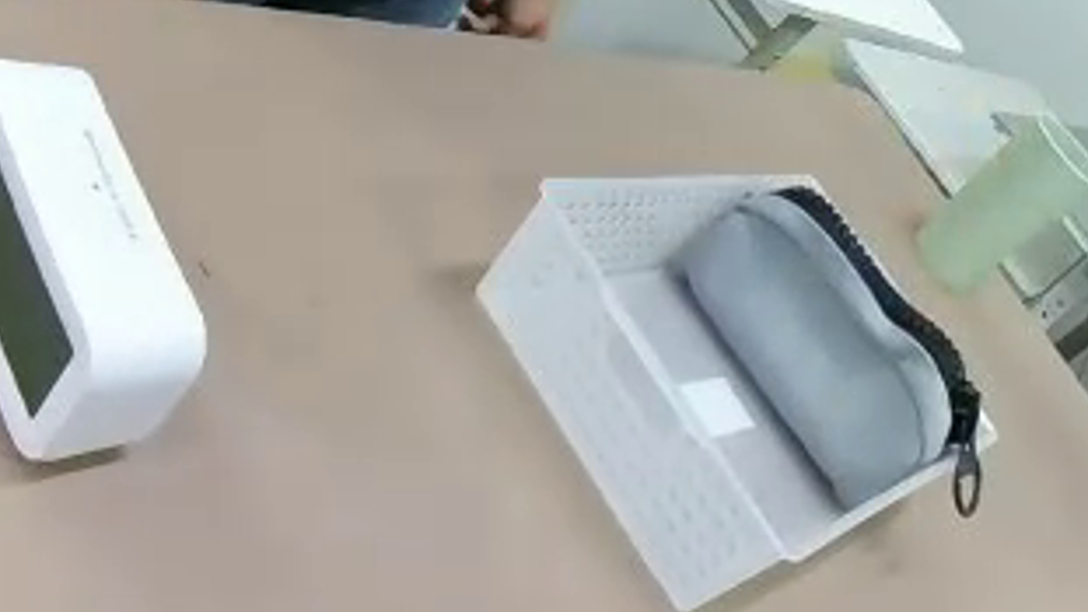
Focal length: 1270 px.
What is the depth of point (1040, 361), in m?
1.133
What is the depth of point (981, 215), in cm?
107.8
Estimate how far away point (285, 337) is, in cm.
51.4
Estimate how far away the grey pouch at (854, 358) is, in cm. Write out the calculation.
Physical span ~ 10.1 cm
Edges: (777, 415), (918, 312)
Span in the image = sqrt((918 - 777)**2 + (415 - 312)**2) = 175 px
Distance from the camera = focal length * physical span / span in the image = 1270 * 10.1 / 175 = 73.3 cm
